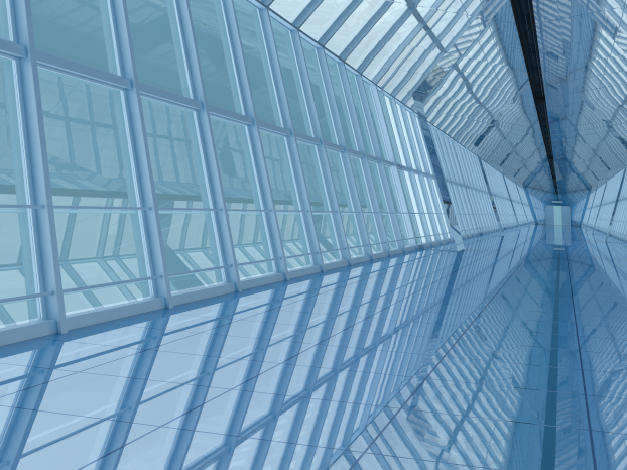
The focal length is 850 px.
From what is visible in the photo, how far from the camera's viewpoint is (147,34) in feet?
120

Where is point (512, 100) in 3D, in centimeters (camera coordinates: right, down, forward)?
(479, -309, 2065)

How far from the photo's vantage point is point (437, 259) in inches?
800

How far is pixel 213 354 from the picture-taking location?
6759 mm

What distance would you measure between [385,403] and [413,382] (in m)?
0.70

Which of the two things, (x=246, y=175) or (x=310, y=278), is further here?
(x=246, y=175)

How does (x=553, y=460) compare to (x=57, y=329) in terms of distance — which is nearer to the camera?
(x=553, y=460)

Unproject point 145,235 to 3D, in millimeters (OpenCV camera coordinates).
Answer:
(-1722, -13, 9280)

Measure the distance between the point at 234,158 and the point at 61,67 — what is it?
22854mm

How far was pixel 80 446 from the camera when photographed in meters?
4.29

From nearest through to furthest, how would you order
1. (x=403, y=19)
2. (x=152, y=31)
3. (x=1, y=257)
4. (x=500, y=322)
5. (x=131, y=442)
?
(x=131, y=442) → (x=500, y=322) → (x=403, y=19) → (x=152, y=31) → (x=1, y=257)

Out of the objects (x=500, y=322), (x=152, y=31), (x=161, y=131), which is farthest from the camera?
(x=152, y=31)

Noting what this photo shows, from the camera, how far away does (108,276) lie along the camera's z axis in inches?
1412

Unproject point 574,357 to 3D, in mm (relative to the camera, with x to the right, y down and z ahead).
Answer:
(2075, 912, 7484)

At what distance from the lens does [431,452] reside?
177 inches

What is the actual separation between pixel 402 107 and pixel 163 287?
16.9m

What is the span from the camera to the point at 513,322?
959 cm

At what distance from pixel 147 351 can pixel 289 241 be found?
2248 cm

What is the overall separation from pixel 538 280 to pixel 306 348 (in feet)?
30.0

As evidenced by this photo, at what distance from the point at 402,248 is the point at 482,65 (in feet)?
24.9

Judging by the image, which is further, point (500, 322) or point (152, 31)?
point (152, 31)

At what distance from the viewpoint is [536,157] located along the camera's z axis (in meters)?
41.9

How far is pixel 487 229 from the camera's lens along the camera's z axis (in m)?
43.5
